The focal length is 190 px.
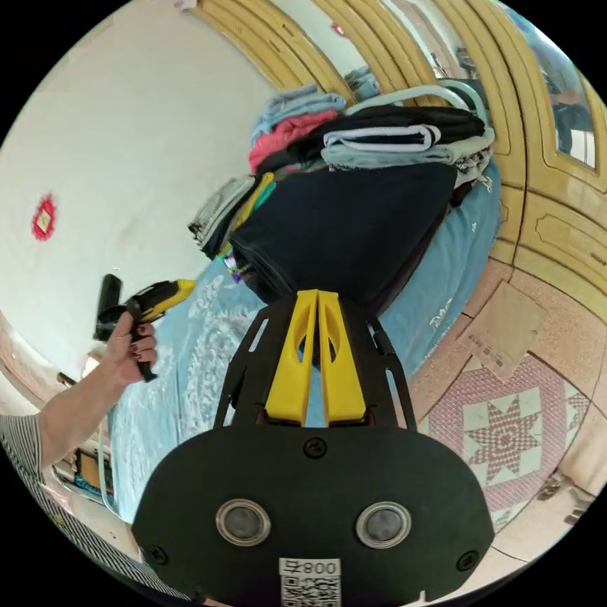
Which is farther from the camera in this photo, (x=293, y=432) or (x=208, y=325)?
(x=208, y=325)

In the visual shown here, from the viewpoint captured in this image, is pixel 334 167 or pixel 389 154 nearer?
pixel 389 154

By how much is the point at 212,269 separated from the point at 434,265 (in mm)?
1001

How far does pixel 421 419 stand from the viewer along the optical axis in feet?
1.98

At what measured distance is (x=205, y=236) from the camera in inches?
22.89

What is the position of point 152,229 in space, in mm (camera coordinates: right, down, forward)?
(-827, -390, 834)

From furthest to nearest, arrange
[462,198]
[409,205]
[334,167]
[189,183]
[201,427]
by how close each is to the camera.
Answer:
[189,183] > [334,167] > [201,427] > [462,198] > [409,205]

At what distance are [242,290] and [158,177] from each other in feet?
2.74

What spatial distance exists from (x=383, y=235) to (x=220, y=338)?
0.51 meters

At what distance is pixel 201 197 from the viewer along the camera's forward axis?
2.947ft

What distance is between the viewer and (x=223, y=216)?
55.4 centimetres

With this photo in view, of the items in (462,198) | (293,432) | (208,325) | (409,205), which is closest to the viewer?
(293,432)

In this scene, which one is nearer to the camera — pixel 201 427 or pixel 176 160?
pixel 201 427

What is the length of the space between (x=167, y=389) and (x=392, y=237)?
0.83 metres

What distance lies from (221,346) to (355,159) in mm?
608

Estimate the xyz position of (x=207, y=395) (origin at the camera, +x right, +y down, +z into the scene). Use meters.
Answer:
(-0.251, 0.237, 0.442)

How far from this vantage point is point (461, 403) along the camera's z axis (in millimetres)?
538

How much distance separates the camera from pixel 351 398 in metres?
0.06

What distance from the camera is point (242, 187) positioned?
0.56 metres

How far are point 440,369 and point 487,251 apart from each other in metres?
0.50

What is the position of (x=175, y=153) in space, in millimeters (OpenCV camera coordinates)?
(-687, -771, 707)

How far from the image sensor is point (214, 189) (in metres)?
0.91

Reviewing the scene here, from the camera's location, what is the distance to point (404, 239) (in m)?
0.21
